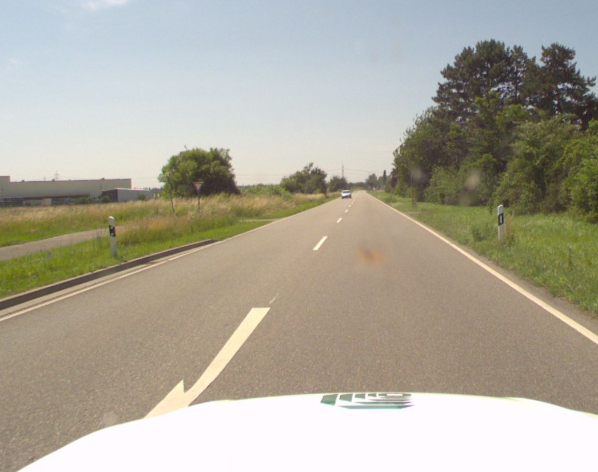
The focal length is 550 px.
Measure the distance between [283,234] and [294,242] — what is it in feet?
11.6

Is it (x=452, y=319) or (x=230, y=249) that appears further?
(x=230, y=249)

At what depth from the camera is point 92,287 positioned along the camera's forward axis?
1037 centimetres

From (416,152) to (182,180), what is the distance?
25.8 m

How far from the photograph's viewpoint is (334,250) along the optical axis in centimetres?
1388

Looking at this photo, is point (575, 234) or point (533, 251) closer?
point (533, 251)

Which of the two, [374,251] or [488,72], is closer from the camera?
[374,251]

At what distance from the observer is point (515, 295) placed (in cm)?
753

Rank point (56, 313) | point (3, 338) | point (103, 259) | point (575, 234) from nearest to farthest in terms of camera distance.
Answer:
point (3, 338) → point (56, 313) → point (103, 259) → point (575, 234)

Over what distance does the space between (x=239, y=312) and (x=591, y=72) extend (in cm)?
3186

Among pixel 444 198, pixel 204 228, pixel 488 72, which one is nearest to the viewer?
pixel 204 228

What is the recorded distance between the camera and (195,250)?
1647cm

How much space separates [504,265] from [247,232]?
14.2 meters

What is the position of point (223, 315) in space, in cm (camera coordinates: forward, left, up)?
(699, 88, -93)

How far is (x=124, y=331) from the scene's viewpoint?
6.67 meters

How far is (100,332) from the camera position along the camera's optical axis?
6682mm

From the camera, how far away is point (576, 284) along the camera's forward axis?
7445 millimetres

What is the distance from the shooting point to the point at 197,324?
6731 mm

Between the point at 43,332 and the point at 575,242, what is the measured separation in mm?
12239

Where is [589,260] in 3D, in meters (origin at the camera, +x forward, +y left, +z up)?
(10.11, -5.55, -0.47)

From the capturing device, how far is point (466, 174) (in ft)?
132

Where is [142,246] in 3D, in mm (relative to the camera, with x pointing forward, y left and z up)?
(16936, 4478, -235)

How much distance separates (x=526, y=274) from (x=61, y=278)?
27.6 feet
